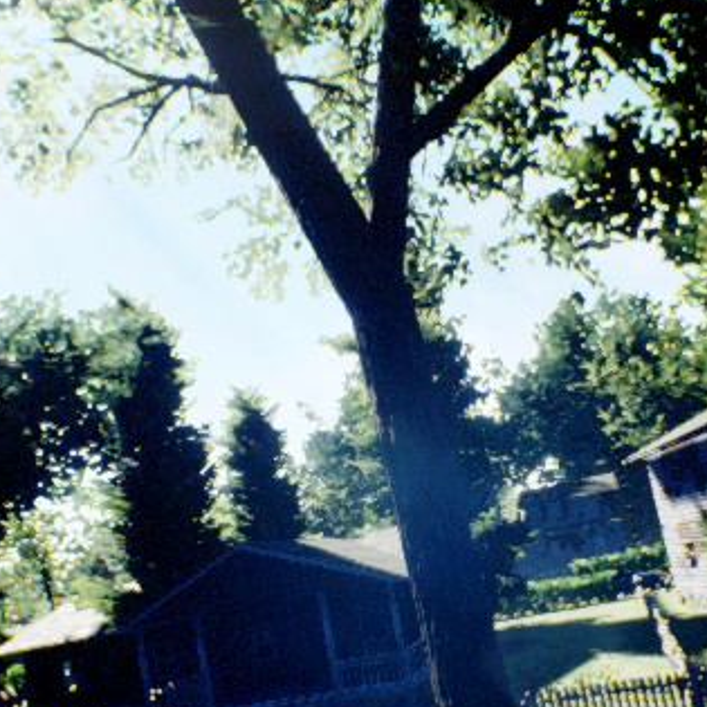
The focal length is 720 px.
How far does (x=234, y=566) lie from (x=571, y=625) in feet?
66.6

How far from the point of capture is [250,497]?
44.4 m

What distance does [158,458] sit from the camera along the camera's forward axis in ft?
115

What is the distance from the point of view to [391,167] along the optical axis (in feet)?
16.3

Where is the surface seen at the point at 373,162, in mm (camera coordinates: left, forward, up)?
(-153, 5064, 1195)

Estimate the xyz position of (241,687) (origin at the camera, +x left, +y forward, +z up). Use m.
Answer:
(4.84, 29.15, -14.49)

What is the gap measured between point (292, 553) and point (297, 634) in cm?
671

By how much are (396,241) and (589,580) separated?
1780 inches

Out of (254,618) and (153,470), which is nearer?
(254,618)

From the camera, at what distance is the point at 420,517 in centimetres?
399

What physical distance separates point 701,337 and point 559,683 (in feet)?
139

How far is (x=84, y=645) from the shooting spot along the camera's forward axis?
31550 mm

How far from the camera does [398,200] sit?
4.87 meters

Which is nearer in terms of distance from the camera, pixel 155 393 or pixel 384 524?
pixel 155 393

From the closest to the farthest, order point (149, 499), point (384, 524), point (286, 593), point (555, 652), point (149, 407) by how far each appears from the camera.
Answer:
1. point (286, 593)
2. point (555, 652)
3. point (149, 499)
4. point (149, 407)
5. point (384, 524)

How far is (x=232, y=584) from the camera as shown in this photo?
985 inches

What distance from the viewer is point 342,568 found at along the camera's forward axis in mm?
23277

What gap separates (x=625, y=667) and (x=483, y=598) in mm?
22296

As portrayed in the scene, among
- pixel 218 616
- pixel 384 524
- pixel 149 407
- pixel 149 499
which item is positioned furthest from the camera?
pixel 384 524

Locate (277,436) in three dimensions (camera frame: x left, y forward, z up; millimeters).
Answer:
(4727, 45572, -5588)

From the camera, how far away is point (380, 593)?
28117mm

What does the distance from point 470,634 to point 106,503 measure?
111 feet

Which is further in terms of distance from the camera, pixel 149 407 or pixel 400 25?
pixel 149 407
